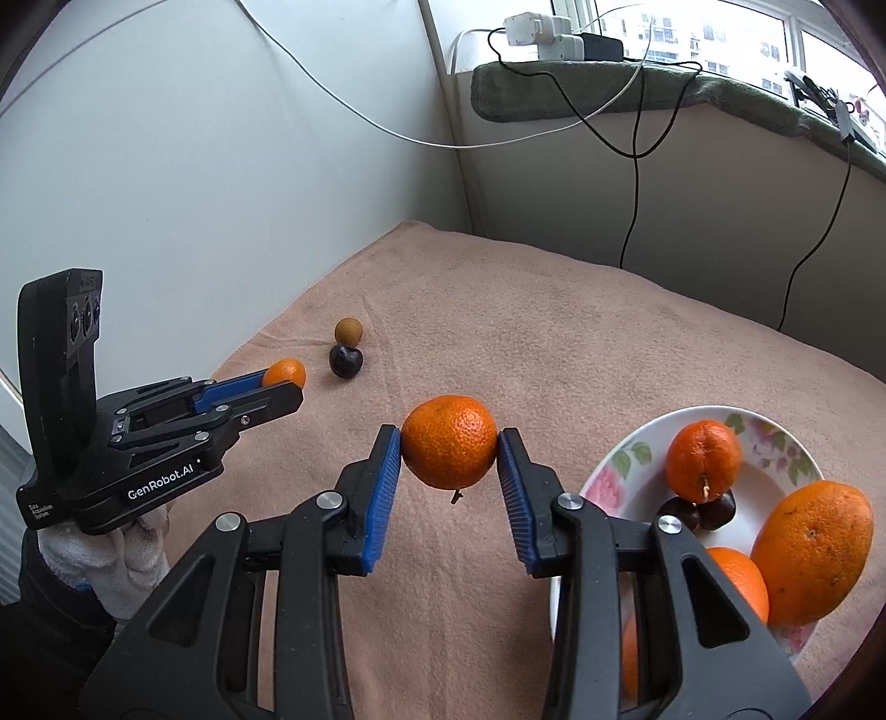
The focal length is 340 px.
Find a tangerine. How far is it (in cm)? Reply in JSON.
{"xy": [449, 440], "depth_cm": 11.2}
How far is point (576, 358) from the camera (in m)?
0.230
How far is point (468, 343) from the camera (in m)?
0.264
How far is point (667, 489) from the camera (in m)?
0.142
